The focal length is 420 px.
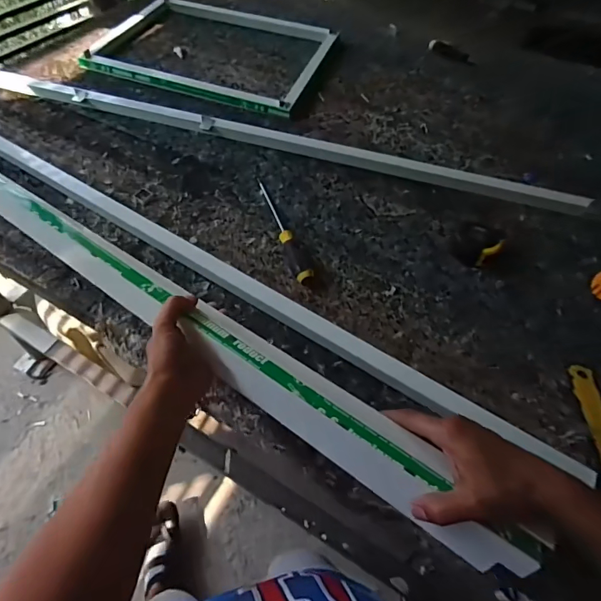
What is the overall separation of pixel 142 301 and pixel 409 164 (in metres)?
0.593

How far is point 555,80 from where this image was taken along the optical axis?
1.176m

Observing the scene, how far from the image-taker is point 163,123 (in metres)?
0.819

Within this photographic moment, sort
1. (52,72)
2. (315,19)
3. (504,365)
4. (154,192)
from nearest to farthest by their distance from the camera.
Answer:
(504,365)
(154,192)
(52,72)
(315,19)

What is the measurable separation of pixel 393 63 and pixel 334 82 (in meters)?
0.217

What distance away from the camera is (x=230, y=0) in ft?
3.938

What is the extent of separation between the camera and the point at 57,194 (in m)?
0.690

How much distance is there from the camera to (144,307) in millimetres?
480

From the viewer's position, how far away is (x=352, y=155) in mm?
819

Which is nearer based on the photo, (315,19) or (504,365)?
(504,365)

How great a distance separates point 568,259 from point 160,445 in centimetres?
70.4

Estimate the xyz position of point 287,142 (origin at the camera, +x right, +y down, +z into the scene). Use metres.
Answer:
(-0.030, -0.321, 0.808)

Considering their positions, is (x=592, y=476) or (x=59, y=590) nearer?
(x=59, y=590)

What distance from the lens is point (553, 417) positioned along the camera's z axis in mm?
568

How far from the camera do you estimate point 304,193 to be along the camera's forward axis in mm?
752

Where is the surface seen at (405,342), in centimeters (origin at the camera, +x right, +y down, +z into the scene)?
(14.3, 5.4, 61.3)

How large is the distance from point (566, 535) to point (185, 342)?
0.378 meters

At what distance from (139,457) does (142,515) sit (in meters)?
0.046

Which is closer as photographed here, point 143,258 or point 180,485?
point 143,258

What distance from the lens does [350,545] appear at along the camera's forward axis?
1.016m

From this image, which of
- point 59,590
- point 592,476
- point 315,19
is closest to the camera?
point 59,590

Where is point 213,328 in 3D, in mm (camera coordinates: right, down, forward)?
(-100, 30, 467)

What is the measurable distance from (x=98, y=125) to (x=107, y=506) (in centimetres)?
75.3
